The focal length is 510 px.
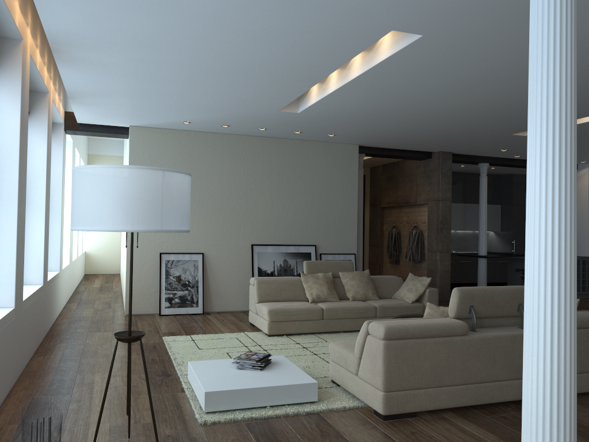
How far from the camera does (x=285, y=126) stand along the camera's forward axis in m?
7.90

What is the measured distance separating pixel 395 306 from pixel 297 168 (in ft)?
10.3

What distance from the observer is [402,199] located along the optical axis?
444 inches

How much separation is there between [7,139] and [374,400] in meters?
3.72

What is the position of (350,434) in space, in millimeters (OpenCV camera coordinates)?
(383, 1457, 3487)

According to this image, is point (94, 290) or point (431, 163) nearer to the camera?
point (431, 163)

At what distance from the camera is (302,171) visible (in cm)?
904

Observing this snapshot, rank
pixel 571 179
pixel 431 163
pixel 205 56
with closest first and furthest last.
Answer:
pixel 571 179
pixel 205 56
pixel 431 163

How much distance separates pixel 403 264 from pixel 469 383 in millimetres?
7491

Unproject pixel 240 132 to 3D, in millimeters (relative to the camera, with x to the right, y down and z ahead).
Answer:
(-905, -1470, 8490)

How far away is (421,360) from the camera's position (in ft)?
12.5

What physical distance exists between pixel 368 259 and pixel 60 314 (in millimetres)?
7269

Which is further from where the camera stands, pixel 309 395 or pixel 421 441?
pixel 309 395

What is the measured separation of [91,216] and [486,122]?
6.12 meters

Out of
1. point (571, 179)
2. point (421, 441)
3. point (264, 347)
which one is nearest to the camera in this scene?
point (571, 179)

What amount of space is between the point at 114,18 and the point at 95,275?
38.3ft

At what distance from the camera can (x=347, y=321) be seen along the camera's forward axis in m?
6.87

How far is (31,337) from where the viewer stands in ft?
17.5

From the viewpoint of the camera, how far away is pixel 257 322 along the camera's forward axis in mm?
6942

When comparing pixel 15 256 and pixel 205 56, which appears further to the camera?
pixel 205 56

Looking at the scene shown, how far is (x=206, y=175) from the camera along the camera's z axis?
847 cm

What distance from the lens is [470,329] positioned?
4.25 meters

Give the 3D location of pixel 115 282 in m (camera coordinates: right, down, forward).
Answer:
(-4.46, 1.54, 12.69)
